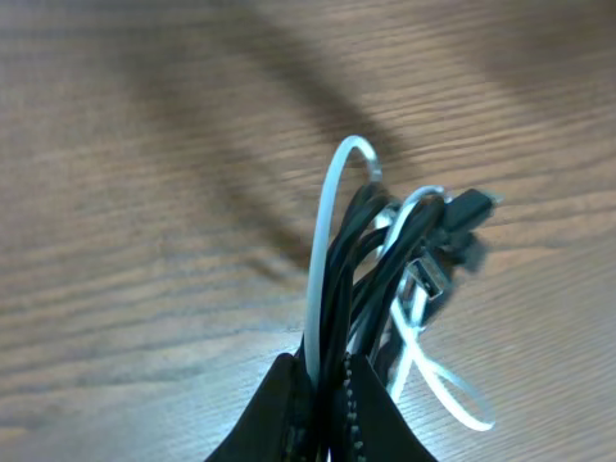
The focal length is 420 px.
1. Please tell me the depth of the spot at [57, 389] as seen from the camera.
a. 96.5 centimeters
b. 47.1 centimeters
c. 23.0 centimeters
c
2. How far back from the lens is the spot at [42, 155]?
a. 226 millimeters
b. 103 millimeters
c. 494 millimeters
a
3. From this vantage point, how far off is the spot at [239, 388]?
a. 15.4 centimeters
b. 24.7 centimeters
b
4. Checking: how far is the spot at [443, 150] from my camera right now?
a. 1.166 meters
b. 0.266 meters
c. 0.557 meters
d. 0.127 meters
b
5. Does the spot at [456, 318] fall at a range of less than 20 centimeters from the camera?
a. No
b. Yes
a
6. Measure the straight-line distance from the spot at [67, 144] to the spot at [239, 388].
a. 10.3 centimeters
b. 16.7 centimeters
b
